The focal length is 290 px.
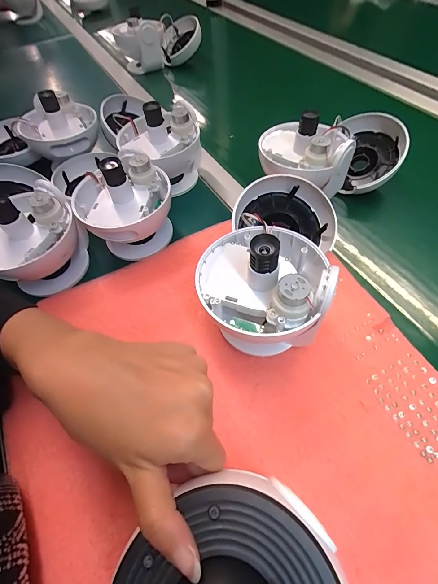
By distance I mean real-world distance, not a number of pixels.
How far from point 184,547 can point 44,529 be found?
0.581 ft

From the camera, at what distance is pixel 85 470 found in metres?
0.255

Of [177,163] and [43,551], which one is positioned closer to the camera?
[43,551]

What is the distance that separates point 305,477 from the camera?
9.49 inches

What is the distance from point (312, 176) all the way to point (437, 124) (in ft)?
1.317

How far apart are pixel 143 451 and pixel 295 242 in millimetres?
225

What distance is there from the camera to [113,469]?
0.833 ft

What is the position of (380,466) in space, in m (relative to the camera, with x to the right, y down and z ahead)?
(0.133, 0.144, 0.242)

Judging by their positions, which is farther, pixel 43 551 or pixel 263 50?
pixel 263 50

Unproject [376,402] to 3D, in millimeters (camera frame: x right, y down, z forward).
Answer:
(145, 101, 270)

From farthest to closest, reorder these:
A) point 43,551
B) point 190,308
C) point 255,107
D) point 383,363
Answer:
1. point 255,107
2. point 190,308
3. point 383,363
4. point 43,551

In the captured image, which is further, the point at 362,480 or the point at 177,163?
the point at 177,163

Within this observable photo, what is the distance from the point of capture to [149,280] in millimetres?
370

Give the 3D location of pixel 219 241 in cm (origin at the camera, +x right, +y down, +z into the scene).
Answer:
(0.1, -4.9, 28.8)

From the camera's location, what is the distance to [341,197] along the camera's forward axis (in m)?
0.429

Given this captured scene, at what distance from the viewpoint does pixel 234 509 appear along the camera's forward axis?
0.143 metres

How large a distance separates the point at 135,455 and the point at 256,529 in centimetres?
6.7

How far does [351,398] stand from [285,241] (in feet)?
0.530

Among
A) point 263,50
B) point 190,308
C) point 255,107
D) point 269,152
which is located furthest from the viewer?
point 255,107

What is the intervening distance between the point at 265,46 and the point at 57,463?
4.434 feet

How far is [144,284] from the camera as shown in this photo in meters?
0.368

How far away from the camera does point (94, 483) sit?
0.250 metres

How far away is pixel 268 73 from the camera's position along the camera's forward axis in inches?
44.78
